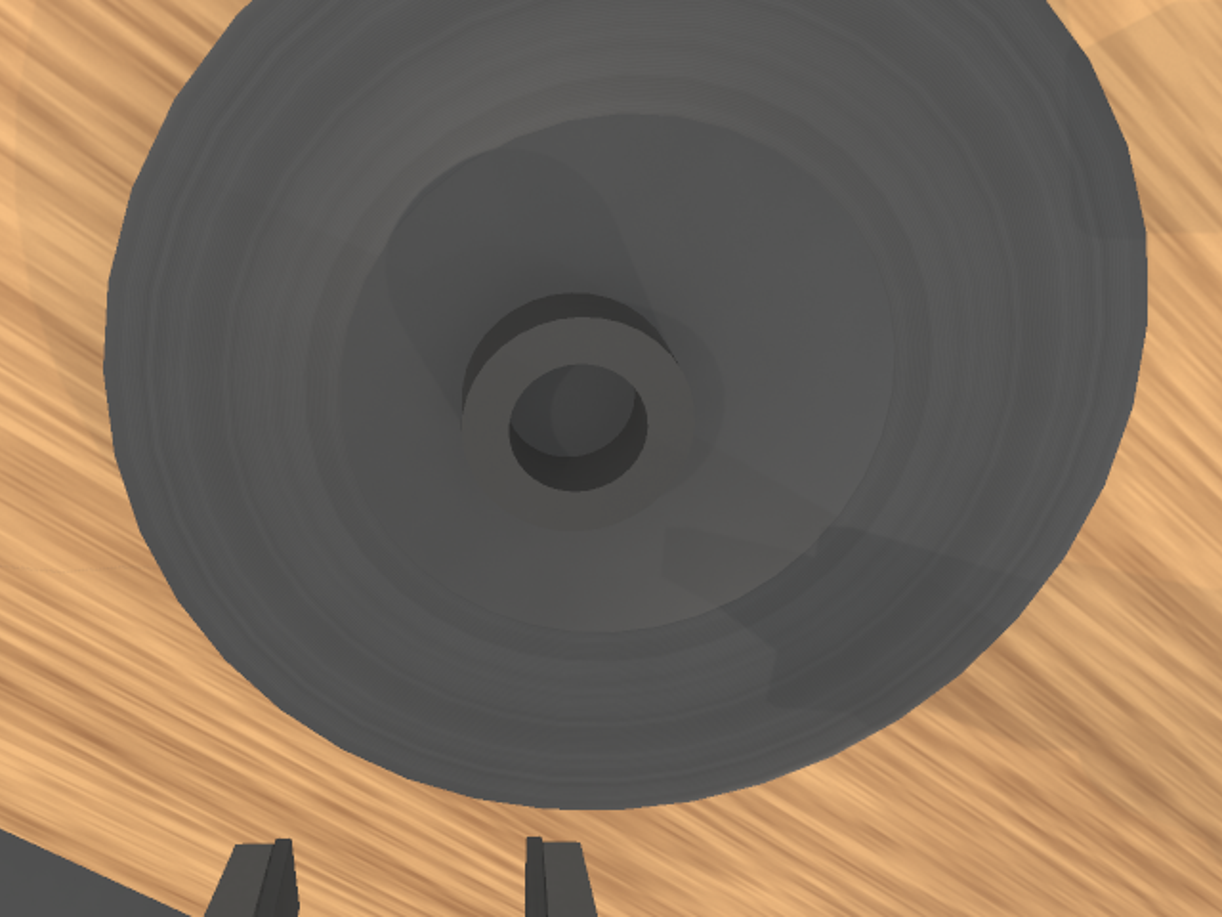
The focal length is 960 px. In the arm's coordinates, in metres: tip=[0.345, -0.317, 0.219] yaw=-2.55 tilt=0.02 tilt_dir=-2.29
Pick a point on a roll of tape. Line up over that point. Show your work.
Roll of tape: pixel (598, 472)
Going straight down, the gripper lands at: (437, 449)
Offset right in the image ~ 0.039 m
Offset up in the image ~ -0.001 m
Image right, in the arm's axes = (cos(yaw), sin(yaw)) = (cos(-2.55), sin(-2.55)) = (-0.830, -0.558)
Image up, in the arm's axes = (-sin(yaw), cos(yaw)) = (0.558, -0.830)
Move = offset right * image right + offset up * image up = 0.039 * (-0.830, -0.558) + (-0.001) * (0.558, -0.830) = (-0.033, -0.021) m
Goal = tip + move = (0.345, -0.317) + (-0.033, -0.021) = (0.312, -0.338) m
Distance to move = sqrt((-0.033)**2 + (-0.021)**2) = 0.039 m
Lined up already (within 0.02 m)? 0.039 >= 0.02, so no
